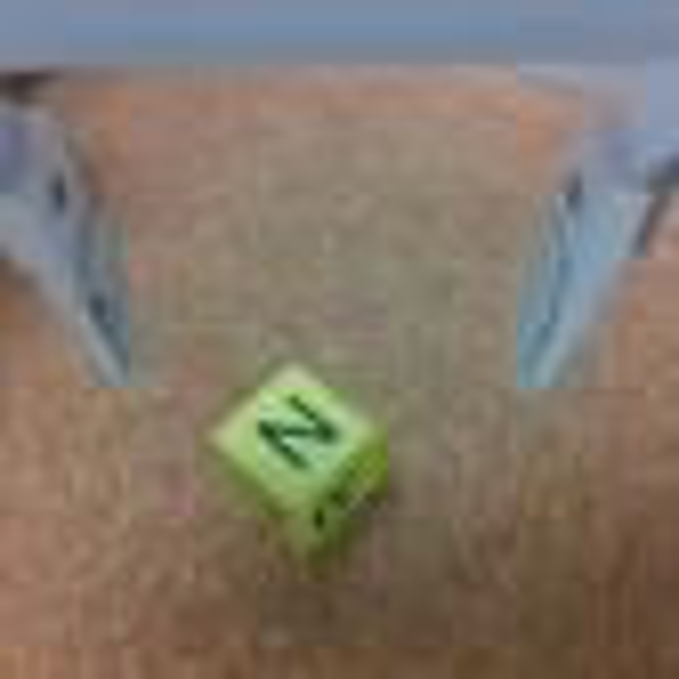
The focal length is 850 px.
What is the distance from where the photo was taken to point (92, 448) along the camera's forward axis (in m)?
0.282

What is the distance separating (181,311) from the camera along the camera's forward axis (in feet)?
1.025

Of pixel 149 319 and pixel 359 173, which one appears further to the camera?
pixel 359 173

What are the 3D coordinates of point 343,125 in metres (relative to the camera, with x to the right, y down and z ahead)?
(-0.002, -0.092, 0.364)

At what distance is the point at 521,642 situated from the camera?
24.1cm

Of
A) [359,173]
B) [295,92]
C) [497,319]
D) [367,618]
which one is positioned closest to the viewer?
[367,618]

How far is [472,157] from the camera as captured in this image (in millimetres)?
349

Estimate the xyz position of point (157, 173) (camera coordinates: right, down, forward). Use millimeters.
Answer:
(-79, -69, 354)

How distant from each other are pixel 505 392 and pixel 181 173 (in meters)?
0.164

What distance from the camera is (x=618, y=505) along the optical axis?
262mm

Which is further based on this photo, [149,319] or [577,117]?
[577,117]

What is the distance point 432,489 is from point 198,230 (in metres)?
0.141

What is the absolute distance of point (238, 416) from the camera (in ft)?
0.807

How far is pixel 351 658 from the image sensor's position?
240 mm

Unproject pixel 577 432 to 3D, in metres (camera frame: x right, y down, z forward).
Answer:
(0.074, 0.030, 0.276)

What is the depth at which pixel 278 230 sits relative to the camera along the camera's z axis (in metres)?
0.332

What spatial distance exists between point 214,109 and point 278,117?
0.030 meters

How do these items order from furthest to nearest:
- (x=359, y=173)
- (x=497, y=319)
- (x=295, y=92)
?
(x=295, y=92)
(x=359, y=173)
(x=497, y=319)

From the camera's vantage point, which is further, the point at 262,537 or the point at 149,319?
the point at 149,319

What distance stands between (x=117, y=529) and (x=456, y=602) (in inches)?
4.18

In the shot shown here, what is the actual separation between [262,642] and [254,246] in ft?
0.490

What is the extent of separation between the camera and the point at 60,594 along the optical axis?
25.5 centimetres

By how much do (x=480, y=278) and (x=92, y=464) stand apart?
15.0 cm
